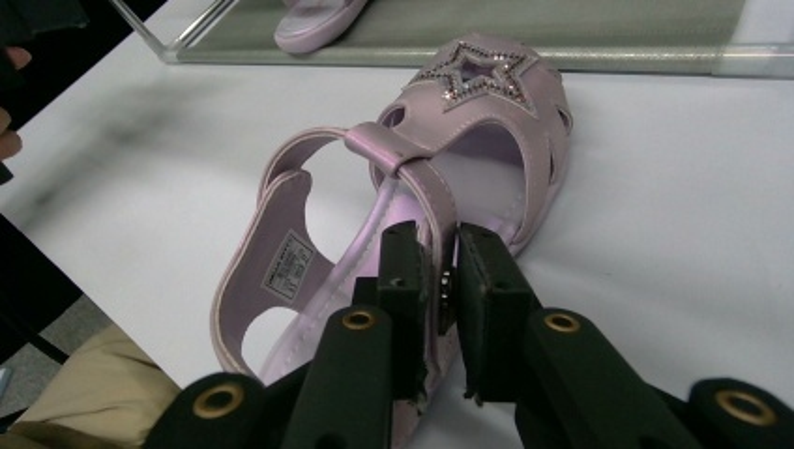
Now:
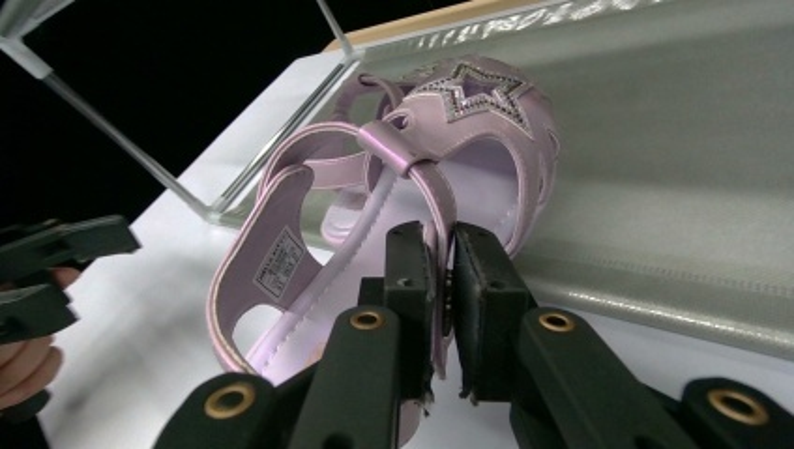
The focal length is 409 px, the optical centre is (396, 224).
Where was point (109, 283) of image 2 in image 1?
[60, 120]
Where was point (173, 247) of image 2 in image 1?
[126, 84]
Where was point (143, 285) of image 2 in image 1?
[96, 114]
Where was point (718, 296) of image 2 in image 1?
[576, 43]
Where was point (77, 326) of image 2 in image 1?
[28, 154]
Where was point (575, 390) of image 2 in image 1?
on the gripper
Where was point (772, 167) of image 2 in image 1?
out of view
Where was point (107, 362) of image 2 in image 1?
[65, 171]
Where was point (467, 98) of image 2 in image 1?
moved
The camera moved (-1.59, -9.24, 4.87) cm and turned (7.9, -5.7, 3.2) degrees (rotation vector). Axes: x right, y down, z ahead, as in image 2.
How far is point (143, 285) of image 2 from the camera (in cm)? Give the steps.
In image 1: (96, 114)
Lens distortion: small
Without the rotation = (96, 114) rotated by (-7.9, 5.7, -3.2) degrees = (157, 192)
Parallax in y = 192 - 285 = -93 px
Pixels from centre = 192 - 224 = -32 px
Depth = (focal length * move down - pixels from centre * move ahead) / parallax = (409 * (-9.24) - (-32) * 4.87) / (-93) = (-3779.16 - (-155.84)) / (-93) = -3623.32 / (-93) = 39.0 cm
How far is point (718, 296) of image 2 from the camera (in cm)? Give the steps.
In image 1: (576, 43)
Lens distortion: small
Without the rotation = (576, 43) rotated by (-7.9, 5.7, -3.2) degrees = (607, 89)
Parallax in y = 89 - 296 = -207 px
Pixels from centre = 89 - 224 = -135 px
Depth = (focal length * move down - pixels from centre * move ahead) / parallax = (409 * (-9.24) - (-135) * 4.87) / (-207) = (-3779.16 - (-657.45)) / (-207) = -3121.71 / (-207) = 15.1 cm
